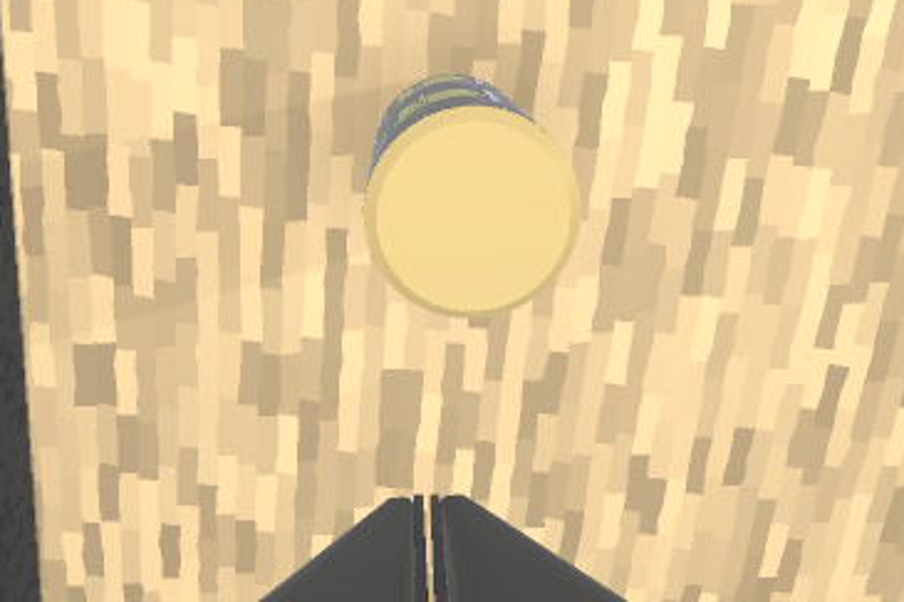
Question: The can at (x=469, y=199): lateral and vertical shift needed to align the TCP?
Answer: right 2 cm, up 2 cm

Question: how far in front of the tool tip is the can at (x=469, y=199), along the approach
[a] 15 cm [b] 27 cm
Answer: a

